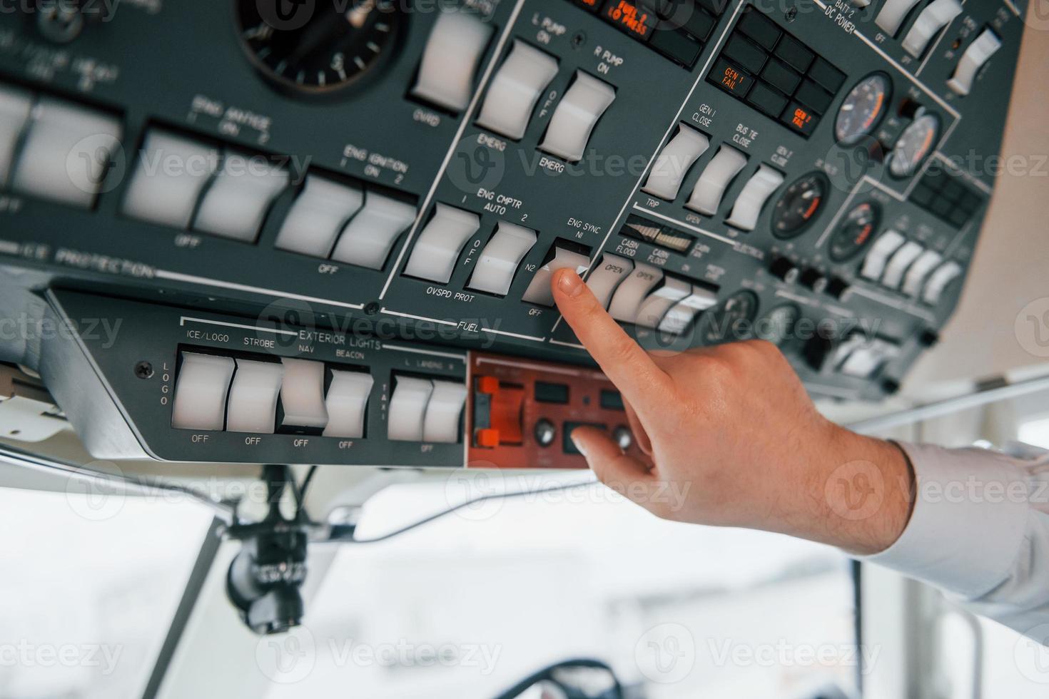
Q1. How wide should I open the fingers to get around the shirt cuff? [inches] Answer in JSON.
A1. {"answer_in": 3.2}

Q2. How wide should I open the fingers to get around the row of white switches seen at (426, 410)? [inches] Answer in JSON.
A2. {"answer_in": 1.6}

Q3. I need the length of the black instrument dial seen at (863, 108). [inches] Answer in JSON.
A3. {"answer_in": 1.9}

